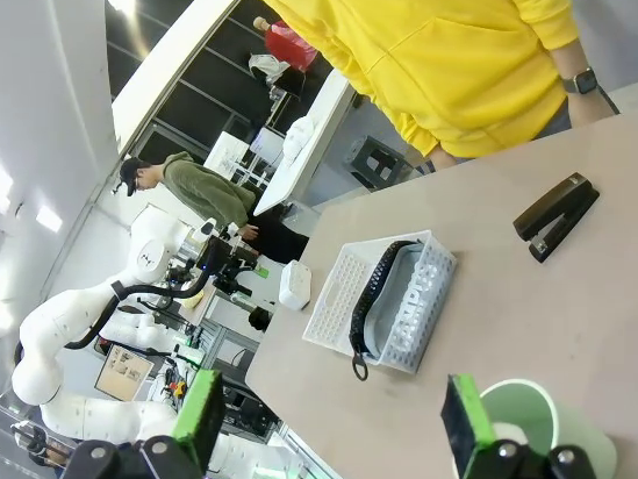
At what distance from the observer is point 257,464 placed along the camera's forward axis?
0.98m

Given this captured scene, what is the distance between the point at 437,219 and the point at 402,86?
0.901ft

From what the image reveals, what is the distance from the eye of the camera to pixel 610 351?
34.6 cm

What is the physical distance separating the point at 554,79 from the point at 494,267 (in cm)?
33.8

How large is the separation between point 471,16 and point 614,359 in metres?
0.51

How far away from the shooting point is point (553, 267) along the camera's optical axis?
0.48 m

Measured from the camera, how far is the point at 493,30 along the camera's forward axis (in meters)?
0.57

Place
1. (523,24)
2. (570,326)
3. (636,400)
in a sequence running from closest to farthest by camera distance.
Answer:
(636,400), (570,326), (523,24)

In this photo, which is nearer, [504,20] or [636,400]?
[636,400]

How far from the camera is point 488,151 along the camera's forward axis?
2.494ft

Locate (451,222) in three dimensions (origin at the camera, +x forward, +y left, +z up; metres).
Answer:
(0.773, -0.250, 0.033)

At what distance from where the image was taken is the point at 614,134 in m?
0.45

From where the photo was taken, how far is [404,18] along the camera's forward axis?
60.0 centimetres

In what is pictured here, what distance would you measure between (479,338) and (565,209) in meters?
0.22

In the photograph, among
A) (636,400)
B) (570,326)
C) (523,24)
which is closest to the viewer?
(636,400)

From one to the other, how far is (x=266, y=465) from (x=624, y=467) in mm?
902

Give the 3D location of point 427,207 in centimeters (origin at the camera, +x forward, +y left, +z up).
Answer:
(89.6, -23.4, 7.0)

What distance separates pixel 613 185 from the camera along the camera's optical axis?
42.8cm

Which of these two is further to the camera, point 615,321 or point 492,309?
point 492,309

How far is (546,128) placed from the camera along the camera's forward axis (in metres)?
0.67

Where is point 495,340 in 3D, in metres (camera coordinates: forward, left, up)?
(0.525, -0.238, -0.132)

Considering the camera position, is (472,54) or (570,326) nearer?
(570,326)

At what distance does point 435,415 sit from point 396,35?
0.59 metres
